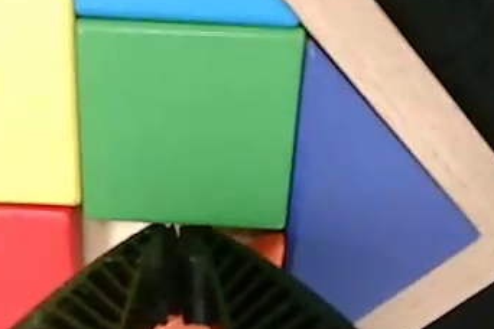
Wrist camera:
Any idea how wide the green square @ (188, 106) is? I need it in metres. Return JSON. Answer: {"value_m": 0.037}
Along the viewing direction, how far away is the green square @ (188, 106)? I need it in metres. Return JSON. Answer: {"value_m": 0.112}
